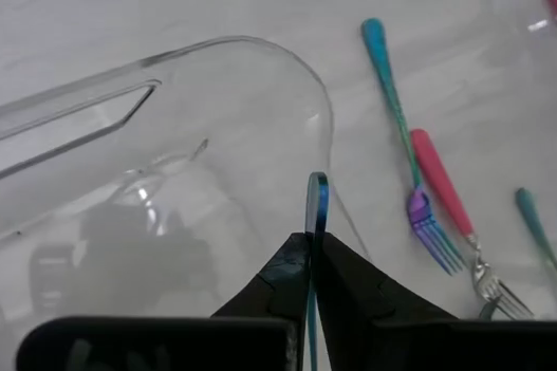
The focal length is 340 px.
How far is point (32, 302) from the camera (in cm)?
16.1
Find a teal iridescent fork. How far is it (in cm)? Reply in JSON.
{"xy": [429, 233], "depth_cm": 26.6}
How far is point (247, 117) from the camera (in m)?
0.216
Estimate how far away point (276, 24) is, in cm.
23.1
